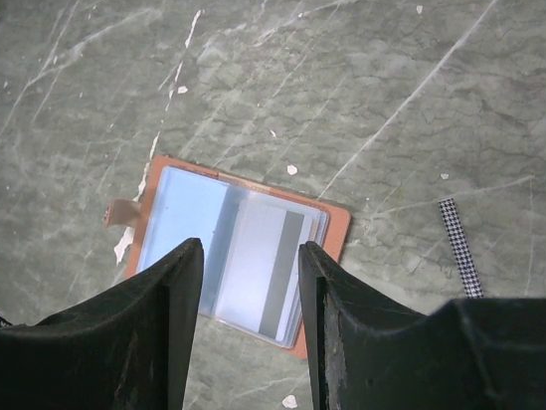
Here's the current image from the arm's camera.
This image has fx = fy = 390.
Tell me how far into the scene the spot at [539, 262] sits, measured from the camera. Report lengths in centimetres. 22.2 cm
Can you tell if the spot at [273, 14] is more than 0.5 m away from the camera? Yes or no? no
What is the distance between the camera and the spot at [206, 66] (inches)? 11.8 in
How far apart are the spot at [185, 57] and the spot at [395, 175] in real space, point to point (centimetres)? 18.5 cm
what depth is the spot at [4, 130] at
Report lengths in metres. 0.372 m
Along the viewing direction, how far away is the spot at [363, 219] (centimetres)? 25.6 cm
